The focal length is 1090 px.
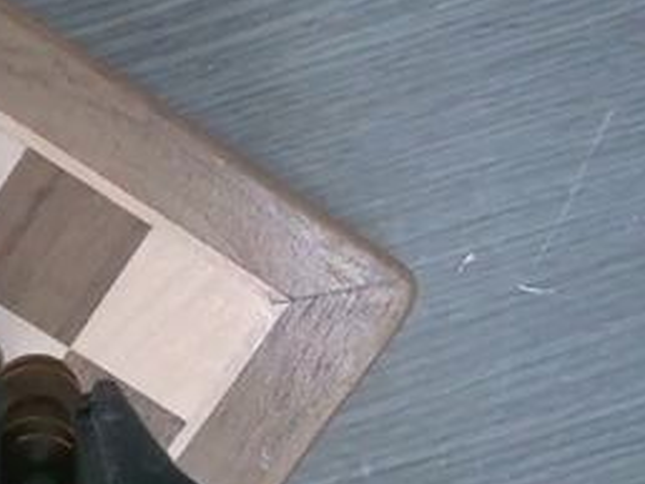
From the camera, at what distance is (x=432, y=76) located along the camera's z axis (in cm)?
25.4

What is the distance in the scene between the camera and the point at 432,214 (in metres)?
0.259

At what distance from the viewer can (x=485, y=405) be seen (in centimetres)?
27.1

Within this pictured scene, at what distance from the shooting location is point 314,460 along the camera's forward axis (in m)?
0.263

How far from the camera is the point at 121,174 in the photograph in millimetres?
216

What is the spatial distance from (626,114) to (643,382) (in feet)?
0.208

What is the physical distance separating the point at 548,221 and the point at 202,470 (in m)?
0.098

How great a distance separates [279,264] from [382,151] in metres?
0.042

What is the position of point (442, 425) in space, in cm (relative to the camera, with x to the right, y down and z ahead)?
(2.7, 4.3, 26.9)

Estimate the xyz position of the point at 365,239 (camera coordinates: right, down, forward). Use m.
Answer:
(0.007, 0.000, 0.232)

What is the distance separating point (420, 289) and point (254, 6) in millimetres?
75

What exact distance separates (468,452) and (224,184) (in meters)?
0.096

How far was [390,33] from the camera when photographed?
250 millimetres

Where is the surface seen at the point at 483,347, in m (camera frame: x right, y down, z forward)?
(0.035, 0.025, 0.268)

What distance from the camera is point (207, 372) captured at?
0.747ft

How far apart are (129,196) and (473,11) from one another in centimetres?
8.9

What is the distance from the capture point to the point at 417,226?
25.9 cm

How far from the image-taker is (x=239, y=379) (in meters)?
0.230
